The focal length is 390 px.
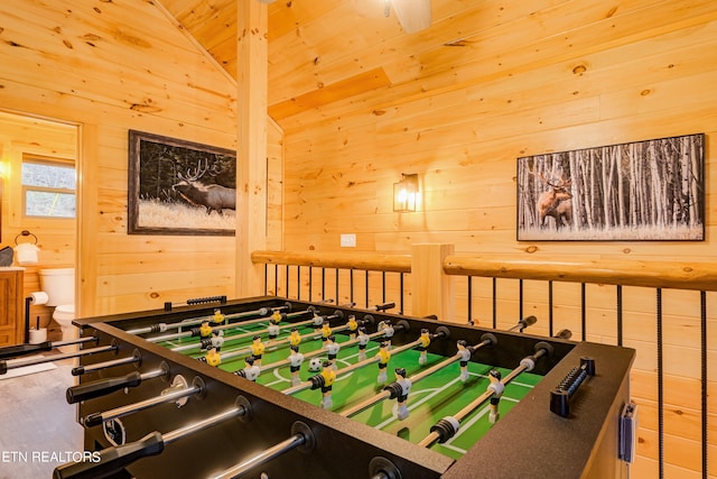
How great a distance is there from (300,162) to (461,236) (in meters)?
1.96

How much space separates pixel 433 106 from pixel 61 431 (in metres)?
3.46

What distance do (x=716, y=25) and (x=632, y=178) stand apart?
2.82 ft

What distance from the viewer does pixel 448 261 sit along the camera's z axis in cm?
164

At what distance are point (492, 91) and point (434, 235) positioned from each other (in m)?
1.14

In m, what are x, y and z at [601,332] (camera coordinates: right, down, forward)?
(1.52, 0.58, 2.43)

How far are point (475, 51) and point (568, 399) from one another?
266 cm

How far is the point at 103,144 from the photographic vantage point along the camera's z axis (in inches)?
117

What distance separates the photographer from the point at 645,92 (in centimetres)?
226

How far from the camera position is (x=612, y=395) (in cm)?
70

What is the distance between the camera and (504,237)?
2758 mm

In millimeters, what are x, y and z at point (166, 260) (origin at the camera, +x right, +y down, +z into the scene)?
(-1628, 180, 3281)

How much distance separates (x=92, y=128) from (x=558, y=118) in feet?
10.9

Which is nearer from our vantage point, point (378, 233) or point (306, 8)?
point (306, 8)

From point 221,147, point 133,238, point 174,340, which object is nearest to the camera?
point 174,340

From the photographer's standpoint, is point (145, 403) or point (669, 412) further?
point (669, 412)

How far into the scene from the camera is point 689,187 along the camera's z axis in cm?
211

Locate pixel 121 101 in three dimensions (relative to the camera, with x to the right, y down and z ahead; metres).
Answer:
(-1.87, -1.09, 3.05)

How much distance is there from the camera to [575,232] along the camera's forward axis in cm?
248

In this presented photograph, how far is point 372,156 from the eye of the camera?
351 centimetres

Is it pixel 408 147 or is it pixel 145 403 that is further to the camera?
pixel 408 147

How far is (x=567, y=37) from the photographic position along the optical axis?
240cm

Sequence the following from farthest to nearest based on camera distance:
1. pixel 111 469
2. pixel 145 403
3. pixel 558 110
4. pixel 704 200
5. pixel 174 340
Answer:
pixel 558 110, pixel 704 200, pixel 174 340, pixel 145 403, pixel 111 469
